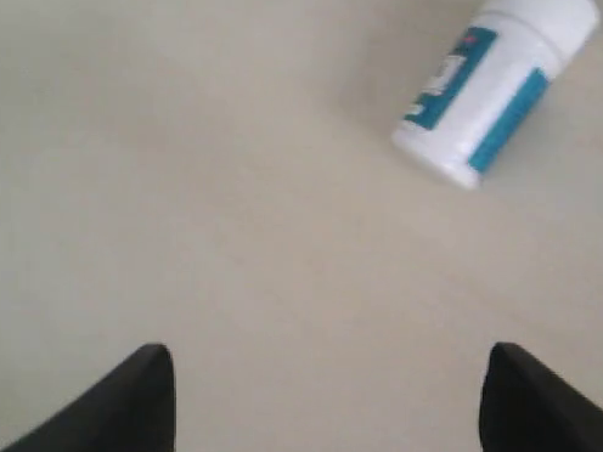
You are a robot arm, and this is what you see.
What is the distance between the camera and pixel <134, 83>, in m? 0.406 meters.
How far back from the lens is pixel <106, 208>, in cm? 37.6 centimeters.
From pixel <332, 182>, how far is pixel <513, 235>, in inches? 3.6 inches.
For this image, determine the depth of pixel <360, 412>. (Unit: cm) 23.5 centimeters.
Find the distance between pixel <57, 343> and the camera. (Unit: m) 0.357 meters.
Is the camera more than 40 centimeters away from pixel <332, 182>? No.
